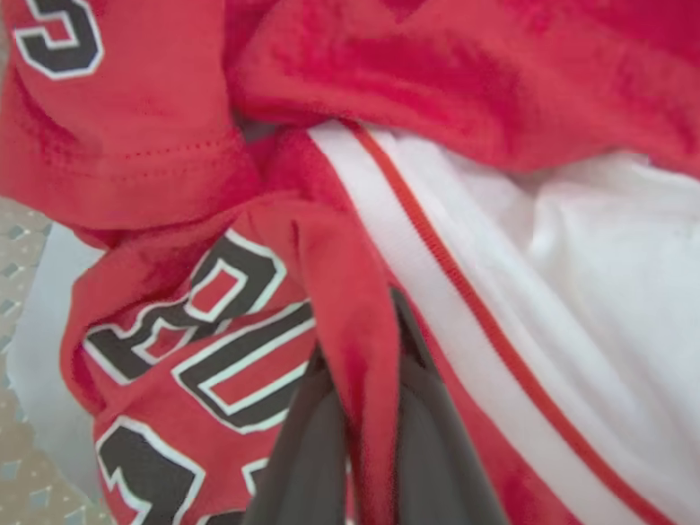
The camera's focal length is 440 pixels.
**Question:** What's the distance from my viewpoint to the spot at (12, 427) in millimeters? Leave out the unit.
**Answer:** 143

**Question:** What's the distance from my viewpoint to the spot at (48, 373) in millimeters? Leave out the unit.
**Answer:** 149

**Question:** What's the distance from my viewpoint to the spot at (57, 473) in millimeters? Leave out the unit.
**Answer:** 152

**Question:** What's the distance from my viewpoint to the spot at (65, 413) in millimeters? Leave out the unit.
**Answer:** 152

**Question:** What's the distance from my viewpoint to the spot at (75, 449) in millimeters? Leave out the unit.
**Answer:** 154

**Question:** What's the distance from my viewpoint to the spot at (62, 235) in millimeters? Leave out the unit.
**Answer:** 149

